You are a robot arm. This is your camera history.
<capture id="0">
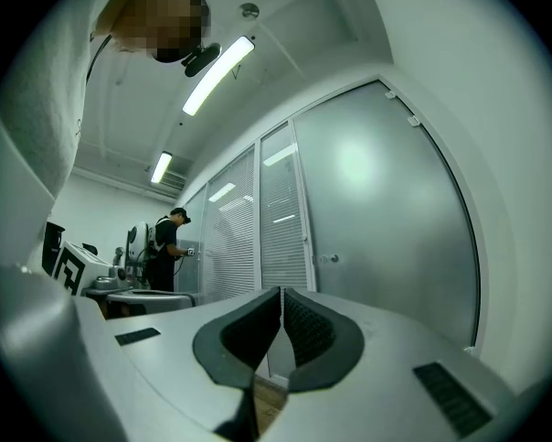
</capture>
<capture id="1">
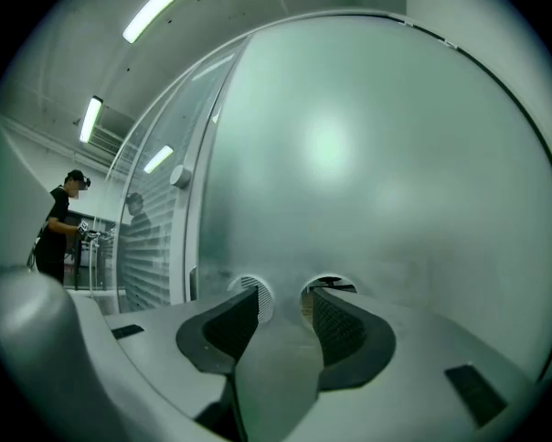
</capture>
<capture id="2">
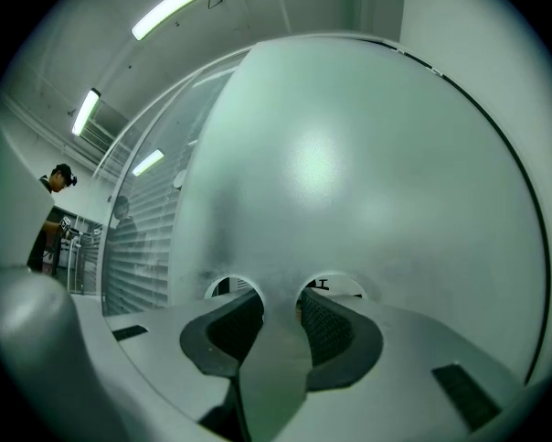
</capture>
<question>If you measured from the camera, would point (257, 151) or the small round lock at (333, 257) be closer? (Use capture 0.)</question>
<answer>The small round lock at (333, 257).</answer>
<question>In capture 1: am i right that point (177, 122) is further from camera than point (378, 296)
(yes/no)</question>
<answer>Yes.</answer>
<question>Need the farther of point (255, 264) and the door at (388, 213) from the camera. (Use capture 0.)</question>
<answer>Point (255, 264).</answer>
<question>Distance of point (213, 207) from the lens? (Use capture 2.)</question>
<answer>13.8 cm.</answer>
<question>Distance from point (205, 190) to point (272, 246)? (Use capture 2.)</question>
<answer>9.9 cm.</answer>
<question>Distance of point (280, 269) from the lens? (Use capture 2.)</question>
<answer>11.4 cm.</answer>
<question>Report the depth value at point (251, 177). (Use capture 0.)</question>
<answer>136.2 cm.</answer>
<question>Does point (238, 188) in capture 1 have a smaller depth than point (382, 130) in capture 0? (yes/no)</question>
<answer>Yes.</answer>
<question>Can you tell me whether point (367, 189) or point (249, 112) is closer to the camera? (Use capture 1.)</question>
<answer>Point (367, 189).</answer>
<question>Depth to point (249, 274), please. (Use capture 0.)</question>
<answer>110.3 cm.</answer>
